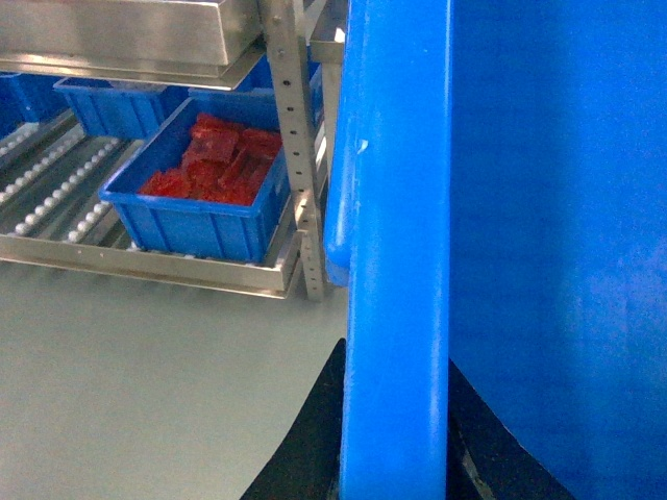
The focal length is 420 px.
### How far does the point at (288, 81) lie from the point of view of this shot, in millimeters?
approximately 718 mm

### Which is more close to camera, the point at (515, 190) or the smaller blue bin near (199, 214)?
the point at (515, 190)

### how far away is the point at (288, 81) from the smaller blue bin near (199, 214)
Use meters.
approximately 0.343 m

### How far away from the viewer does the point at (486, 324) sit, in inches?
approximately 8.3 in

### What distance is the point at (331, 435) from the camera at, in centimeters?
approximately 7.0 cm

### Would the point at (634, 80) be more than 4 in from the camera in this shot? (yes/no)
yes

